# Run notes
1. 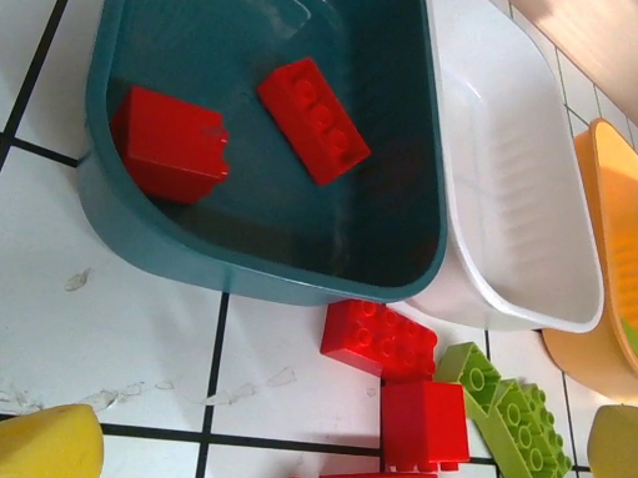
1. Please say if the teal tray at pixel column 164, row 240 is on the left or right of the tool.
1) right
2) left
2
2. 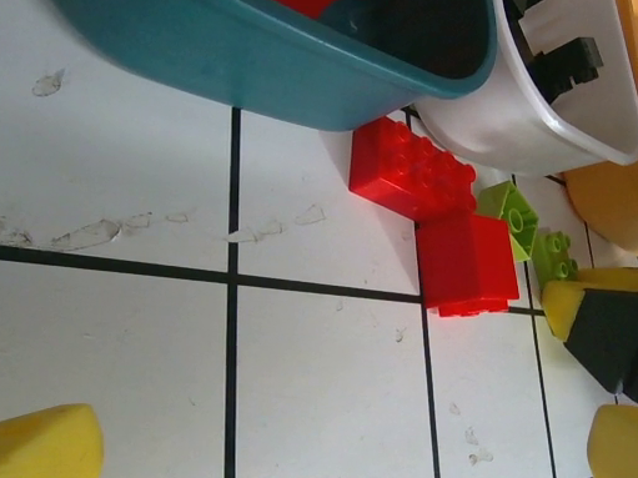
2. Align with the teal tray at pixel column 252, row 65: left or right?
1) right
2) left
2
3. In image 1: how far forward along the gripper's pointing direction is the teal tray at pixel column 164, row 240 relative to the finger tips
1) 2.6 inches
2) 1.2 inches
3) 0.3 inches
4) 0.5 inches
1
